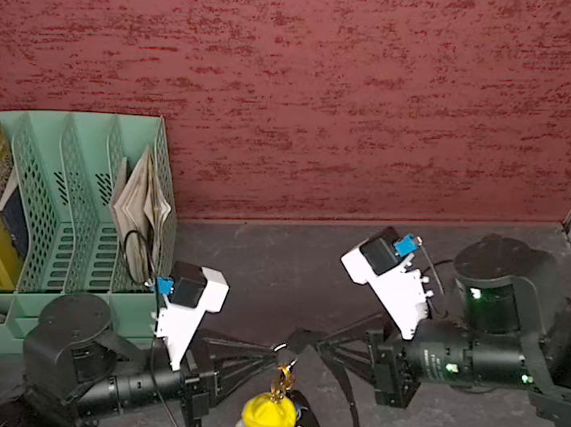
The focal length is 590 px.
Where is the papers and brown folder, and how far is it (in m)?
(141, 208), 0.941 m
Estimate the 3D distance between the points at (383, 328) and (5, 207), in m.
0.75
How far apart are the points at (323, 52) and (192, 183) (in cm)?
38.2
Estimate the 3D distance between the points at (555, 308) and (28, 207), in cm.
92.5
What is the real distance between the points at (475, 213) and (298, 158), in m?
0.42
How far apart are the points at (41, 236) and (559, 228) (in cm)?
106.6
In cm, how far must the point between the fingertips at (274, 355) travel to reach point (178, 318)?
11.9
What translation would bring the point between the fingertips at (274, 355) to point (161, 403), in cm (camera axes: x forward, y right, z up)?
-4.6, -10.5, -3.9
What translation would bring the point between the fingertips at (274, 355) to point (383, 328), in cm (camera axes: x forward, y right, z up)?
-7.5, 9.5, 3.4
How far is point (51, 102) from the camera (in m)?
1.05
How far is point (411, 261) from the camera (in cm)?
50.8
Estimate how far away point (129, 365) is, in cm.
52.8
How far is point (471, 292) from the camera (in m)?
0.43
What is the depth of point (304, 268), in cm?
115.8
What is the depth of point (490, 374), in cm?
48.4
